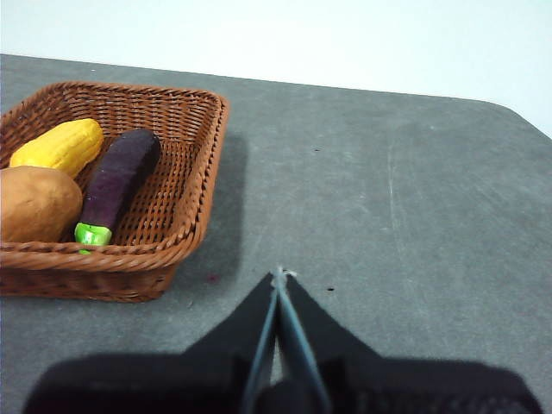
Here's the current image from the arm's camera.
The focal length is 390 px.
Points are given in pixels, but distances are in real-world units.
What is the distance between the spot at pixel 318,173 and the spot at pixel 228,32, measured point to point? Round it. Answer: 14 inches
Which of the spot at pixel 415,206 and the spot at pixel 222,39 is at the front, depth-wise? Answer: the spot at pixel 415,206
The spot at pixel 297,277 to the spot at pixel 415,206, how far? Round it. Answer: 7 inches
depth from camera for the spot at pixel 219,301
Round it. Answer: 11 inches
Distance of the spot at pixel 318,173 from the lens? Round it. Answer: 17 inches
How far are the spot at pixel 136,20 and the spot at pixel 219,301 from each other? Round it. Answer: 22 inches
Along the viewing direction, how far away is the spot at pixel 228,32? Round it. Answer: 26 inches
